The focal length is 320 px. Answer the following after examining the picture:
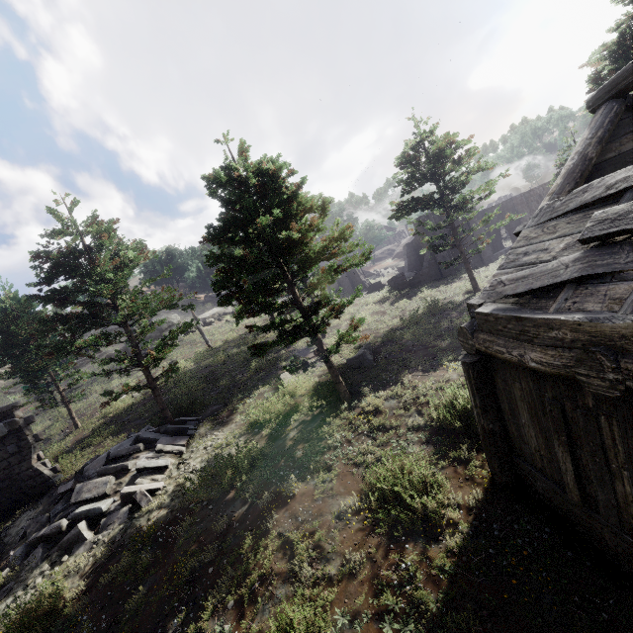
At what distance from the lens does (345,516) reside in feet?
21.7

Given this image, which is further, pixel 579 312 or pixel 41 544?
pixel 41 544

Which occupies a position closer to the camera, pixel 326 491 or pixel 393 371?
pixel 326 491

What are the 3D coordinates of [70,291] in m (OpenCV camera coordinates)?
(-10.79, -1.11, 13.90)

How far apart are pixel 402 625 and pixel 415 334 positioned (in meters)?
12.8

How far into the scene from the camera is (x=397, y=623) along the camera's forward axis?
4.67m

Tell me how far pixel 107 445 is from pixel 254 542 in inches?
529

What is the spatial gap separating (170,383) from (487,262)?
2958cm

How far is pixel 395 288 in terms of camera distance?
28.0 meters

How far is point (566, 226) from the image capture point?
4824 millimetres

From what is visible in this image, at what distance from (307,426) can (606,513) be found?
7.84 metres

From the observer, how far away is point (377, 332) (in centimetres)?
1895

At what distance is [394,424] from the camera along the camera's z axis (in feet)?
30.1

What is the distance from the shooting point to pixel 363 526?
625cm

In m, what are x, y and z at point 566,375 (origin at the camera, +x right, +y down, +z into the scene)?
(3.04, 0.72, 3.85)

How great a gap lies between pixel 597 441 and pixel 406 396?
21.1 feet

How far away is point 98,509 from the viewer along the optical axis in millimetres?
10180

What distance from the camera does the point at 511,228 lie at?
32844 millimetres

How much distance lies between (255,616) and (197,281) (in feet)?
224

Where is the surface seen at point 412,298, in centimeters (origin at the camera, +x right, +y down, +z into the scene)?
(744, -141, 2441)

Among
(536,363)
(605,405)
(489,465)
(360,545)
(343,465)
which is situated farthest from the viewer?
(343,465)

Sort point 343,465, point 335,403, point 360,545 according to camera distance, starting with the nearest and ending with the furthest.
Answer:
point 360,545 → point 343,465 → point 335,403
